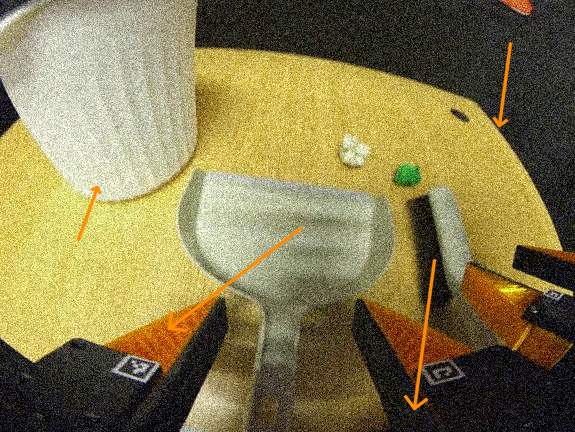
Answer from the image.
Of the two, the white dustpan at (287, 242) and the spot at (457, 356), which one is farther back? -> white dustpan at (287, 242)
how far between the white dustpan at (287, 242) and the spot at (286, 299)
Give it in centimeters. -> 5
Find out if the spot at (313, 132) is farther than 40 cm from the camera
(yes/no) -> no
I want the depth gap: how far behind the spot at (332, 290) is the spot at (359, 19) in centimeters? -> 12
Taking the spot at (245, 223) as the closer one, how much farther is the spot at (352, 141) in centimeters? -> 5
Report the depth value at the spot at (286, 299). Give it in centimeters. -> 19
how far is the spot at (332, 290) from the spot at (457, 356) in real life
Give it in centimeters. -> 13
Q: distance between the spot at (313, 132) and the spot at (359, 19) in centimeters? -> 29
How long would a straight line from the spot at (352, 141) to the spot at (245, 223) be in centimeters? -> 16
